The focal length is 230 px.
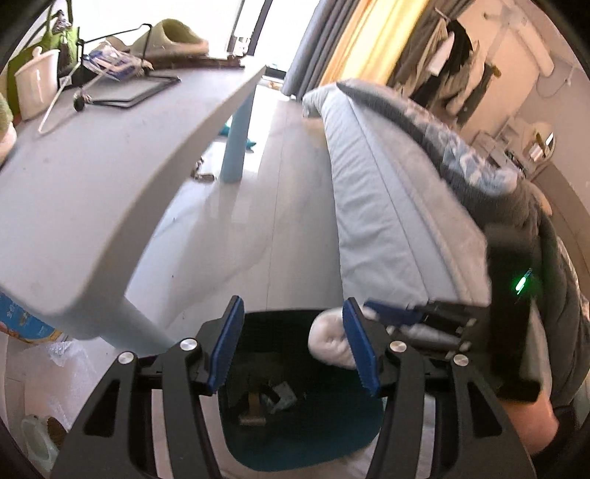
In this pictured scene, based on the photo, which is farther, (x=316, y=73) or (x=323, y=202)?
(x=316, y=73)

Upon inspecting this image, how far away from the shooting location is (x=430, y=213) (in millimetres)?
313

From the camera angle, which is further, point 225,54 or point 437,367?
point 225,54

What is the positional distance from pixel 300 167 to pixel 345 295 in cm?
72.0

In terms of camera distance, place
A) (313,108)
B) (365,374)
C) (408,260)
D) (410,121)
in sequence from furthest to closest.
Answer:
1. (313,108)
2. (410,121)
3. (408,260)
4. (365,374)

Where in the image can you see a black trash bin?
(258, 454)

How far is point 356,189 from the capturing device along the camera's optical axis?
1.676 ft

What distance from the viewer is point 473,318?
5.69 inches

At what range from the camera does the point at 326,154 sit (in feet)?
3.818

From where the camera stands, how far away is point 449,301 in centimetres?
18.5

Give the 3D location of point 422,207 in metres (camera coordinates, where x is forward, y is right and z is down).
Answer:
(0.325, 0.206, -0.052)

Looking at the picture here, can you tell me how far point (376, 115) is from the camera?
56.9cm

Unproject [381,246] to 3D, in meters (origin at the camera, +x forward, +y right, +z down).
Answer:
(0.377, 0.151, 0.011)

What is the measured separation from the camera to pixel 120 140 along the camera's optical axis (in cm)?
14.9

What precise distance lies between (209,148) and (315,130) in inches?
28.14

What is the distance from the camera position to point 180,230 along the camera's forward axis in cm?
63.1

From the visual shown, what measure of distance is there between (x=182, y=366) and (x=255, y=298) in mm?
545

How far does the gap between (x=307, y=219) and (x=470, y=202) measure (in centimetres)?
57.0
